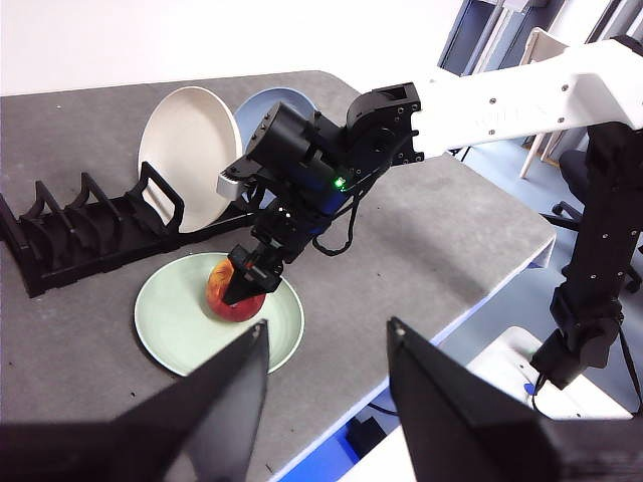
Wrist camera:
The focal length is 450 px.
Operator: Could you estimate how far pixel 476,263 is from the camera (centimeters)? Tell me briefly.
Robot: The range from the camera to pixel 476,263 is 82.6 centimeters.
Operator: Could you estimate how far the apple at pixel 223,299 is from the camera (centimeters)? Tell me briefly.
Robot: The range from the camera to the apple at pixel 223,299 is 51.9 centimeters.
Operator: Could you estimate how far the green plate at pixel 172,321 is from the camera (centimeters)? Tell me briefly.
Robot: The range from the camera to the green plate at pixel 172,321 is 55.2 centimeters.
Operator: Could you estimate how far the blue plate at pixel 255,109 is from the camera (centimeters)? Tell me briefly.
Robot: The range from the camera to the blue plate at pixel 255,109 is 76.1 centimeters.
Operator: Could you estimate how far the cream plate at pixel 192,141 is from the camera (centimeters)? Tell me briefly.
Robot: The range from the camera to the cream plate at pixel 192,141 is 66.1 centimeters.
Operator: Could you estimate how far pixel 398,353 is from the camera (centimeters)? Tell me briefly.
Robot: The range from the camera to pixel 398,353 is 11.3 centimeters.
